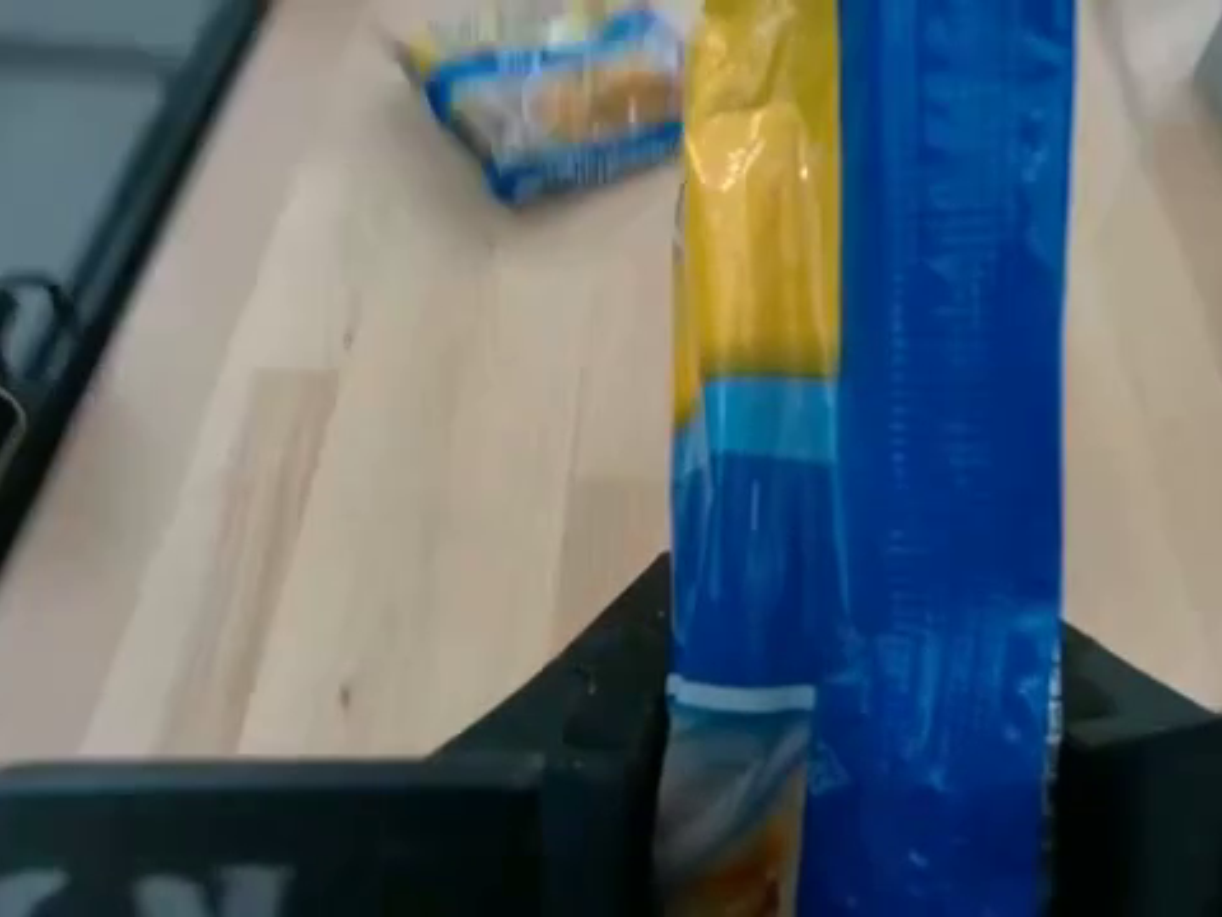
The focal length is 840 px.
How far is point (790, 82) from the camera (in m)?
0.068
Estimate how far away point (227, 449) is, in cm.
30.1
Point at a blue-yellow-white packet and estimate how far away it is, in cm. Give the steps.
Position in the image: (877, 113)
Edges: (676, 450), (1060, 463)
Size in pixels = √((1060 - 676)² + (463 - 450)²) = 384 px
Physical size ≈ 3.0 cm
Distance from the camera = focal length × physical size / size in pixels = 840 × 3.0 / 384 = 6.6 cm
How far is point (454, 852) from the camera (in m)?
0.037
